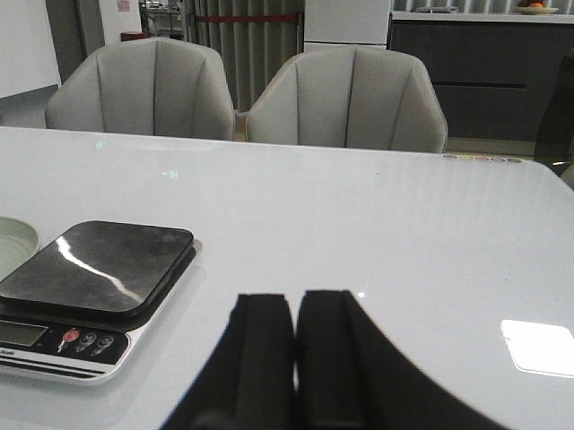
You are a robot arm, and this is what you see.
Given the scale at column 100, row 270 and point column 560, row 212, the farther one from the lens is point column 560, row 212.
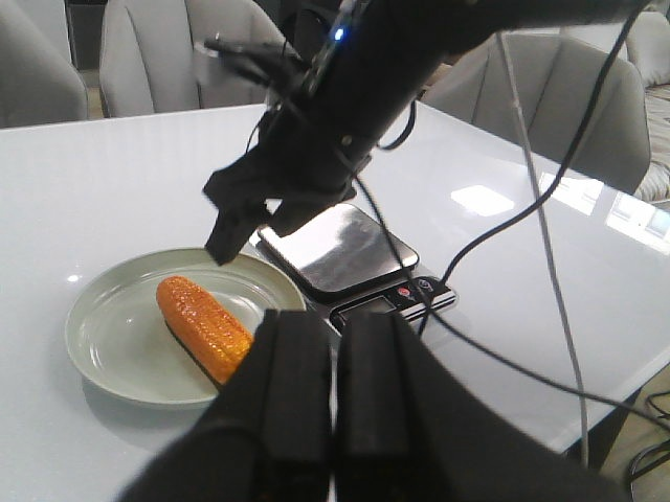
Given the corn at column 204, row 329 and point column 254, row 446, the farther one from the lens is the corn at column 204, row 329.
